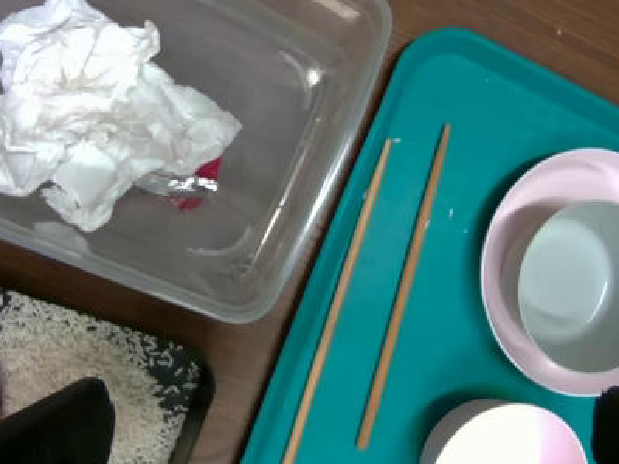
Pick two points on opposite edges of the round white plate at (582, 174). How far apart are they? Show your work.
Real span ≈ 18.6 cm
Opposite edges: (587, 149), (587, 394)
Span in pixels = 394 − 149 = 245 px
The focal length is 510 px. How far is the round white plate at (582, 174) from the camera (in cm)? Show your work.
Depth = focal length × real span ÷ span in pixels = 510 × 18.6 ÷ 245 = 38.7 cm
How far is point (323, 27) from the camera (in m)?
0.339
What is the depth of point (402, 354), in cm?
36.2
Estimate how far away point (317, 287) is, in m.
0.346
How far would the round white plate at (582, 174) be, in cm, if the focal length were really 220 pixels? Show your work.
Depth = focal length × real span ÷ span in pixels = 220 × 18.6 ÷ 245 = 16.7 cm
